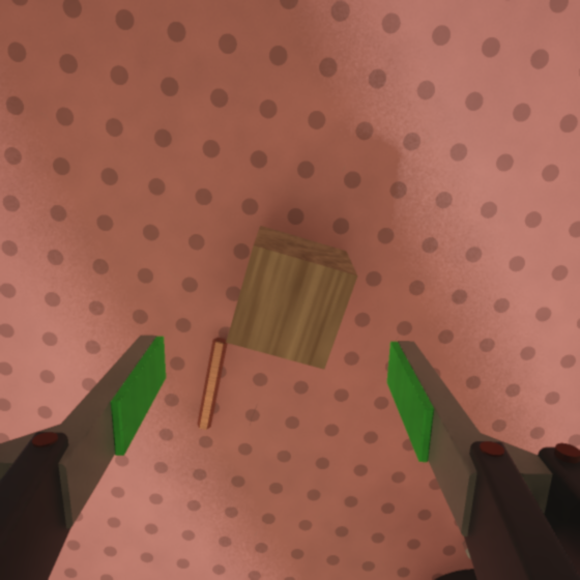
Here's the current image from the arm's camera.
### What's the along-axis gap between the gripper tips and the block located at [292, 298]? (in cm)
7.1cm more.

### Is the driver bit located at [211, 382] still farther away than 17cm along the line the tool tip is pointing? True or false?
false

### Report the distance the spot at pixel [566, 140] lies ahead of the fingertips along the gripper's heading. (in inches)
4.7in or so.

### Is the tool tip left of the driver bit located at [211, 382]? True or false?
false

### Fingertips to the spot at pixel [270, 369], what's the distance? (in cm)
Close to 13.8cm.

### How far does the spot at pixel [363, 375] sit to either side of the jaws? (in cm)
Approximately 4.8cm to the right.

